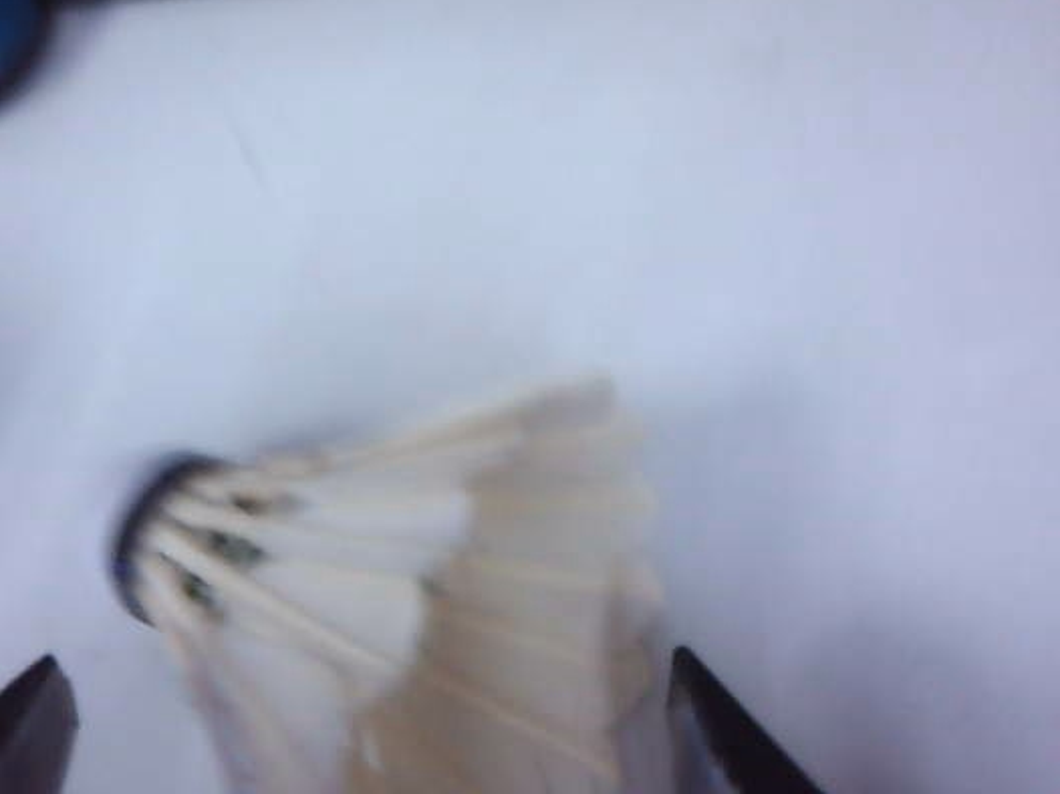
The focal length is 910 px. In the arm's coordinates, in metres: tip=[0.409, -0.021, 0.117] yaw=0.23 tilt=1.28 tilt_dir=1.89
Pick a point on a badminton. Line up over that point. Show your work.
Badminton: at (412, 601)
Where the gripper would land: (480, 769)
Error right in the picture ~ -0.010 m
Error up in the picture ~ 0.023 m
Picture right, in the arm's axes = (cos(yaw), sin(yaw)) = (cos(0.23), sin(0.23)) = (0.974, 0.228)
Picture up, in the arm's axes = (-sin(yaw), cos(yaw)) = (-0.228, 0.974)
Move = error right * picture right + error up * picture up = -0.010 * (0.974, 0.228) + 0.023 * (-0.228, 0.974) = (-0.015, 0.020) m
Goal = tip + move = (0.409, -0.021) + (-0.015, 0.020) = (0.394, -0.001) m
Length of the move = sqrt((-0.015)**2 + 0.020**2) = 0.025 m
Lined up already (within 0.02 m)? 0.025 >= 0.02, so no
